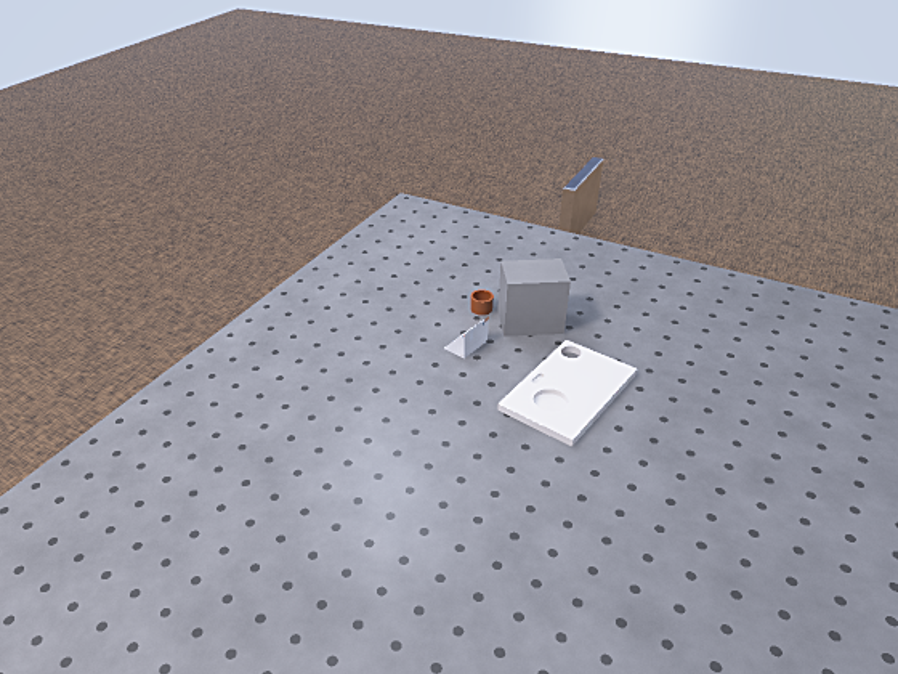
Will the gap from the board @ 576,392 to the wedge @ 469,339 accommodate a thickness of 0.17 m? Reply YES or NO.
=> NO
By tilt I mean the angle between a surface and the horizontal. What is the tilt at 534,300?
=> 90°
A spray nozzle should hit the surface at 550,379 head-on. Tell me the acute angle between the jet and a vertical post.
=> 1°
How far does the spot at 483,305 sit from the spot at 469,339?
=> 0.09 m
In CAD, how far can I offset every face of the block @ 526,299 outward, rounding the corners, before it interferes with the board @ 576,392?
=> 0.03 m
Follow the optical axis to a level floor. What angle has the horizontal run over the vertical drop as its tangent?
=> 54°
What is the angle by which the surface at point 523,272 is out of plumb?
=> 90°
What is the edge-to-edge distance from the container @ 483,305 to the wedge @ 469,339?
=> 0.04 m
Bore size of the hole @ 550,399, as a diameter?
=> 0.04 m
